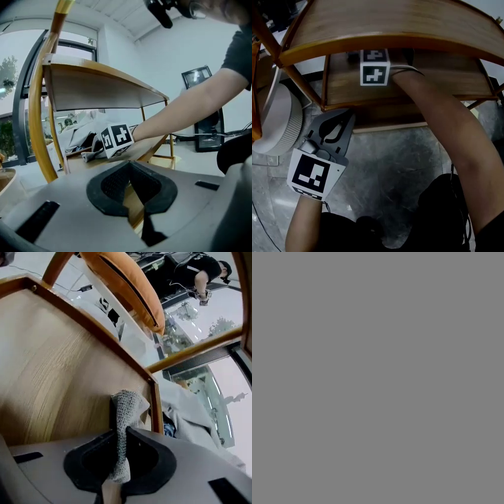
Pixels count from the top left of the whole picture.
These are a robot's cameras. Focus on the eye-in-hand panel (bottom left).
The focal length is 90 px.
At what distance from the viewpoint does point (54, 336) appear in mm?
70

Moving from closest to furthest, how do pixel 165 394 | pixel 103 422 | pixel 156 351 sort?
pixel 103 422, pixel 165 394, pixel 156 351

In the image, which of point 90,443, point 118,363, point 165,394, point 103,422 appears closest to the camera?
point 90,443

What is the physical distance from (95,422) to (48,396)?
4.9cm

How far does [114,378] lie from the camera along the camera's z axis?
0.121m

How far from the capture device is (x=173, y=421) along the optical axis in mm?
276

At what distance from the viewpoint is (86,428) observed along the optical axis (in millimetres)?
72

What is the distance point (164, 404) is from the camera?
0.308 meters

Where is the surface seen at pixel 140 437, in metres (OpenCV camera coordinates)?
(0.014, 0.056, 0.074)

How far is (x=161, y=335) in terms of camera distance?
1.675ft

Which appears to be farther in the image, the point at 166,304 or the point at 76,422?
the point at 166,304

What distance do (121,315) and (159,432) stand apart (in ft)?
1.109

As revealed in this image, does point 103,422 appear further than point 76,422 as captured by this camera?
Yes

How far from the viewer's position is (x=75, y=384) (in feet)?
0.254

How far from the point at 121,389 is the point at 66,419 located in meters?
0.078

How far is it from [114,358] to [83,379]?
61mm

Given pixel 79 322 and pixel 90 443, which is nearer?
pixel 90 443

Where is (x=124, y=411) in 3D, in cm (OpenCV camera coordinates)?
(-0.1, 3.8, 9.8)

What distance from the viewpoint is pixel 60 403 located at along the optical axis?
6.2 cm

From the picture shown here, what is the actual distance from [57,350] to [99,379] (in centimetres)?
5.3

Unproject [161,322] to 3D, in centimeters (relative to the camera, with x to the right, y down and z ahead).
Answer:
(18.1, -28.9, 41.4)

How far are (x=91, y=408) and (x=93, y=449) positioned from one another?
1.50 inches

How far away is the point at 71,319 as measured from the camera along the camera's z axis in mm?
89
